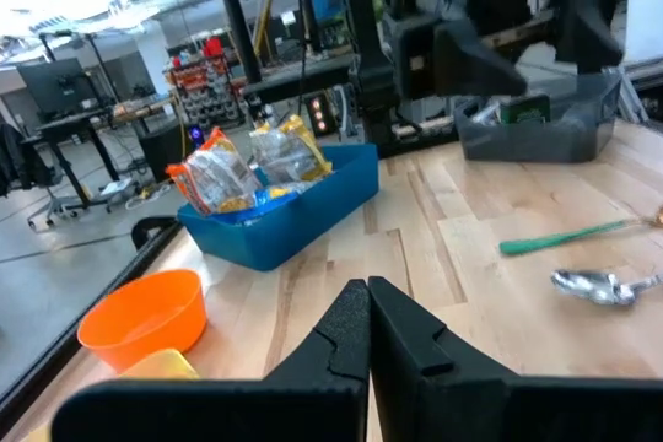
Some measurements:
So how far away from us is the spoon at pixel <596, 286> in this picture in centimeters? 28.9 centimetres
Does the end effector have to travel left to line up with the spoon at pixel <596, 286>? Answer yes or no. No
